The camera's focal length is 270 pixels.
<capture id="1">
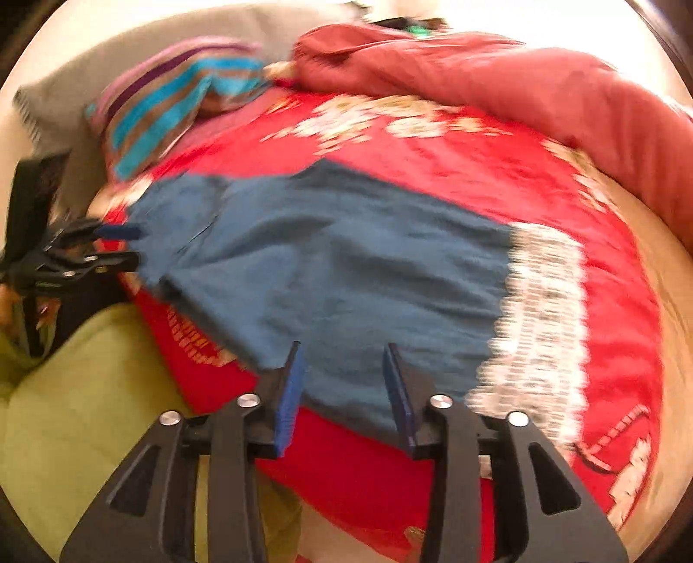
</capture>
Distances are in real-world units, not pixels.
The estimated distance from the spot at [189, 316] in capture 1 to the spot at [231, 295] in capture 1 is 5.2 cm.
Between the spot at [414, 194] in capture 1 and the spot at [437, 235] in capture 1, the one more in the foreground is the spot at [437, 235] in capture 1.
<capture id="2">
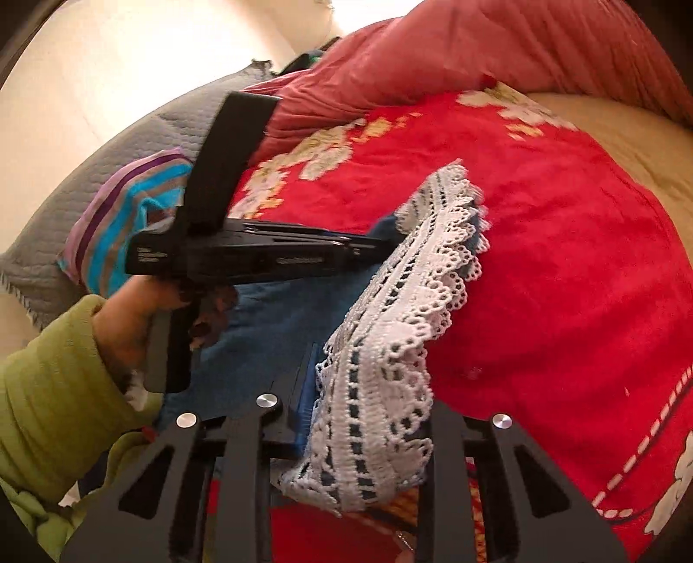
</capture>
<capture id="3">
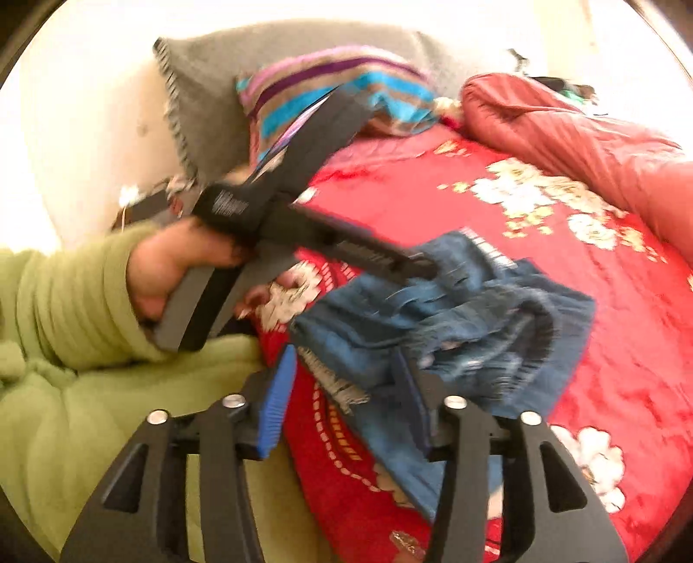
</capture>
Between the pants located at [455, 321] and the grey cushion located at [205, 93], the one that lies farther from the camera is the grey cushion.
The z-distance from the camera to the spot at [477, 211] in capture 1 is 25.2 cm.
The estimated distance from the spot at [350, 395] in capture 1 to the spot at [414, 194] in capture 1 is 20.5 cm.
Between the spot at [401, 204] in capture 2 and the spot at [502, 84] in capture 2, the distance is 39.7 cm.
